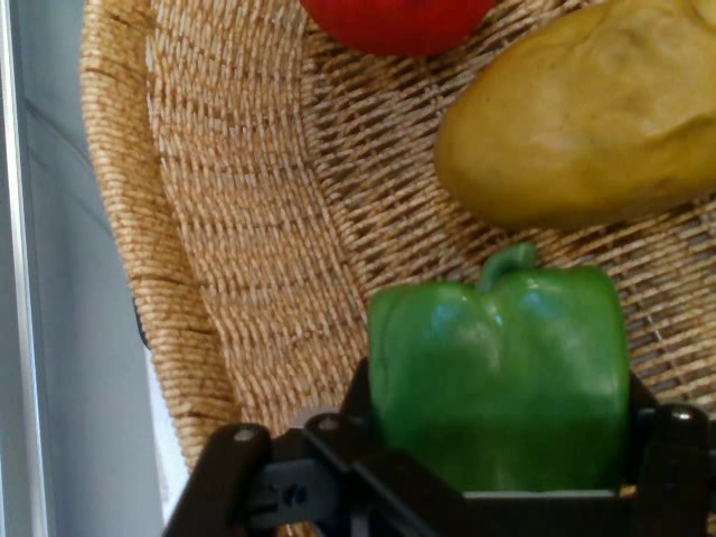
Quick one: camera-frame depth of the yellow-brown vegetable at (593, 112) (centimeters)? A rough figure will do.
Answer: 16 cm
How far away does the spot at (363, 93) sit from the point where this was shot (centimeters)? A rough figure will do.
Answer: 26 cm
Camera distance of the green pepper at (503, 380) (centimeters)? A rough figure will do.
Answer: 15 cm
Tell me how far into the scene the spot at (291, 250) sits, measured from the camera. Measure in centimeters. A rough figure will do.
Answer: 25 cm
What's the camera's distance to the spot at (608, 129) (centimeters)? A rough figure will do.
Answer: 16 cm
